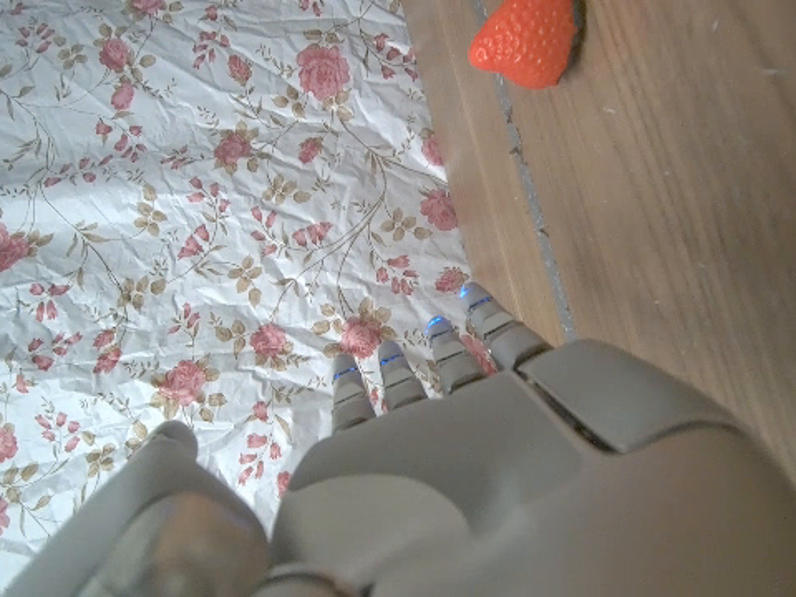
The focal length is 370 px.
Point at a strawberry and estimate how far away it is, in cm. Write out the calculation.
Location: (524, 40)
Opposite edges: (471, 44), (572, 44)
Size in the image = 572 - 471 = 101 px
Actual size ~ 4.7 cm
Depth = focal length * actual size / size in the image = 370 * 4.7 / 101 = 17.2 cm
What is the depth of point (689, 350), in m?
0.156
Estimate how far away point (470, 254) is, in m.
0.506
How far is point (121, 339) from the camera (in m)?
0.512
